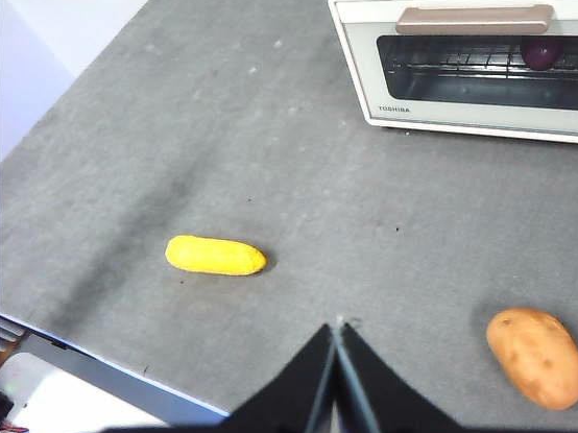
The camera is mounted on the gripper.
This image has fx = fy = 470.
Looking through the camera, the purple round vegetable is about 18 inches away.
